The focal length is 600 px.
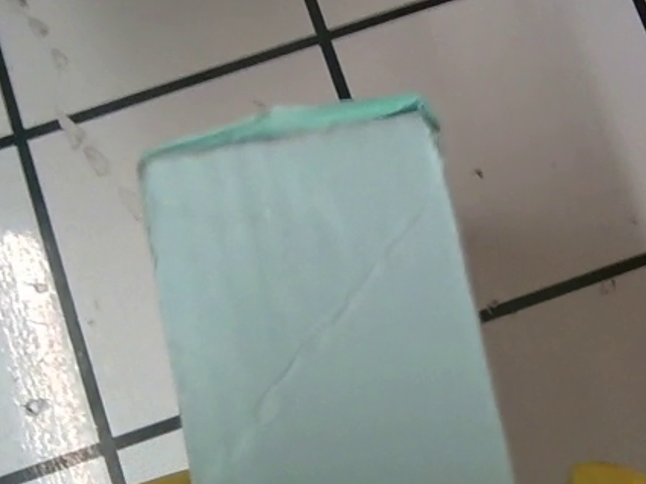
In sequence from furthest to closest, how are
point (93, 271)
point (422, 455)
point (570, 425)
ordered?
point (93, 271), point (570, 425), point (422, 455)

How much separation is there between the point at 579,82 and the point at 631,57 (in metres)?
0.019

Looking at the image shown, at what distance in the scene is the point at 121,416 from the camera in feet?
0.591

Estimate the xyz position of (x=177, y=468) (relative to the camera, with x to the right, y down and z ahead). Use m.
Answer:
(-0.042, 0.066, 0.176)

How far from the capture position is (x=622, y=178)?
7.06 inches

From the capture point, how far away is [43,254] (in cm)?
19.1

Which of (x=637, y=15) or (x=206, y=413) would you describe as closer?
(x=206, y=413)

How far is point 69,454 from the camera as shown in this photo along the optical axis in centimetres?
17.9

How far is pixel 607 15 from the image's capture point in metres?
0.189

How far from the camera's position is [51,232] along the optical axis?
0.192 metres

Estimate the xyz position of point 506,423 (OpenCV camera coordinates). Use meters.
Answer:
(0.054, 0.054, 0.170)

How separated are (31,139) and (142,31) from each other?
0.049 meters

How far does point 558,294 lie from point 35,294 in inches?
6.21

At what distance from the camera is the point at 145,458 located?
177mm

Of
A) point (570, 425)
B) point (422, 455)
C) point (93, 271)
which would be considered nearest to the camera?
point (422, 455)

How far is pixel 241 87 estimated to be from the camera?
0.641 feet

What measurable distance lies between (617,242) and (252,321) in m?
0.139

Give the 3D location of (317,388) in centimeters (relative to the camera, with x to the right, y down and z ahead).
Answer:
(-0.1, 1.9, 7.7)

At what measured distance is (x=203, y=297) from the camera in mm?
80

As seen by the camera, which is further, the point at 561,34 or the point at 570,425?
the point at 561,34

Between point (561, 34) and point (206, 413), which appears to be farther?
point (561, 34)

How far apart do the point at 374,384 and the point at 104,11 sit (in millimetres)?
175

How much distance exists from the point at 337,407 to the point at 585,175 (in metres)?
0.138
